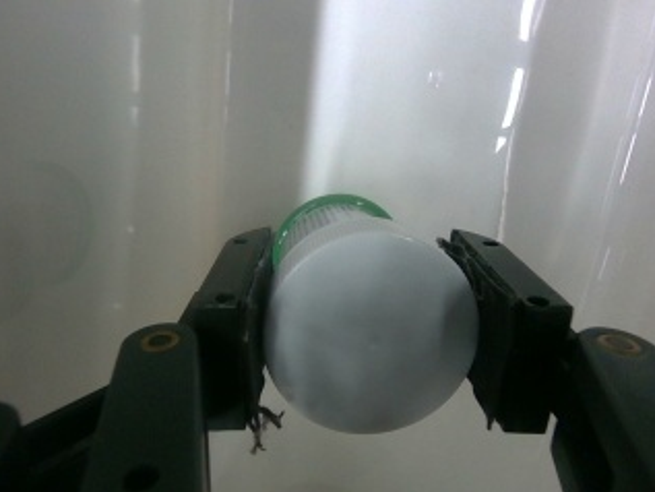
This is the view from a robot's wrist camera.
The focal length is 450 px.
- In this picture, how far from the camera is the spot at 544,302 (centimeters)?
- 8 cm.
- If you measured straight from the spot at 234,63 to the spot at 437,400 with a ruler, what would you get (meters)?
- 0.13 m.
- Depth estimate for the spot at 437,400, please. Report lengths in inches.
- 3 in.
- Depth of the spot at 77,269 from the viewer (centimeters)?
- 17 cm.
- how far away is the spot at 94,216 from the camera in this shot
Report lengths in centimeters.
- 17 cm.
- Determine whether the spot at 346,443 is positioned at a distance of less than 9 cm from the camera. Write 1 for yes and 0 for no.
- 0
